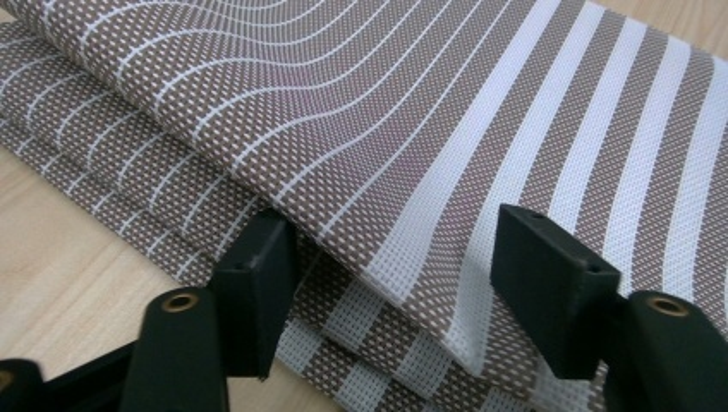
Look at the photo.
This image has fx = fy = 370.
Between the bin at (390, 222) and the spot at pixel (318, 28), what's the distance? no bin in view
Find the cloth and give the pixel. (387, 112)
